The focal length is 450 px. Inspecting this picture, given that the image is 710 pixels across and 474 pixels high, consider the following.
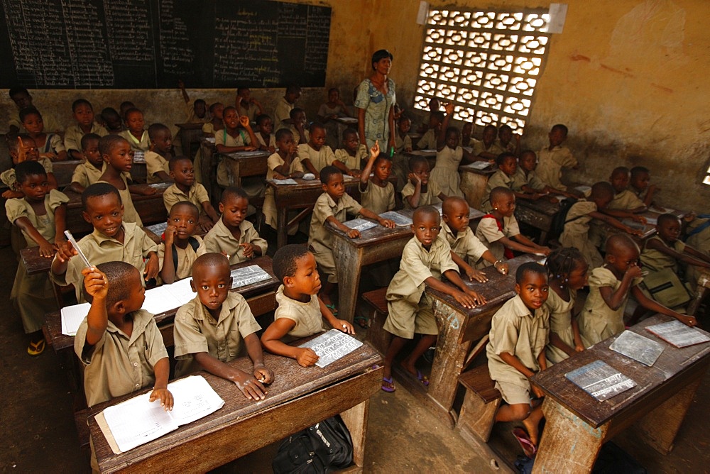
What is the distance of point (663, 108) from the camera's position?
4918 millimetres

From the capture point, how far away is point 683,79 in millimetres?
4762

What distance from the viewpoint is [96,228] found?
2.45m

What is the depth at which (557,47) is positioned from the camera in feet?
18.6

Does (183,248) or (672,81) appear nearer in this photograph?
(183,248)

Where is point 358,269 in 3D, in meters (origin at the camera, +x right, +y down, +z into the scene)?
(0.02, 0.23, 3.24)

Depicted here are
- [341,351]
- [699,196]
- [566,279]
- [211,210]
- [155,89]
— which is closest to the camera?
[341,351]

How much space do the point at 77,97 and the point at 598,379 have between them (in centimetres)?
656

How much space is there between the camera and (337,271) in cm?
344

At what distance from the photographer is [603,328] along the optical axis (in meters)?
2.66

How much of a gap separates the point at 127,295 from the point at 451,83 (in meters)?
6.26

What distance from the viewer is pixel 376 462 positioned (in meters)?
2.45

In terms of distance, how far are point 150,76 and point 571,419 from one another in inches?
257

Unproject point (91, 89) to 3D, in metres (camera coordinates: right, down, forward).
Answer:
(-3.48, -1.94, 5.91)

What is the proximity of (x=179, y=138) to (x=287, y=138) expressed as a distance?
7.96 ft

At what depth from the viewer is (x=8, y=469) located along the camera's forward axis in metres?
2.19

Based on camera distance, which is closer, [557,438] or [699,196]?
[557,438]

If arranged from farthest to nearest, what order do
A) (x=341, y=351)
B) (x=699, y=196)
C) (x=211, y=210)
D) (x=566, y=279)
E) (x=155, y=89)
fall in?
(x=155, y=89) → (x=699, y=196) → (x=211, y=210) → (x=566, y=279) → (x=341, y=351)

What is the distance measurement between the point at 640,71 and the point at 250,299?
16.7ft

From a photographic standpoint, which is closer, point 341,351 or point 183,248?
point 341,351

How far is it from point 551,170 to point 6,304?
18.6 ft

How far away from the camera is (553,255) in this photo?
8.52 ft

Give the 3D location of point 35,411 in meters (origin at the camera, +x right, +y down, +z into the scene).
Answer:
(-1.81, 0.99, 2.54)
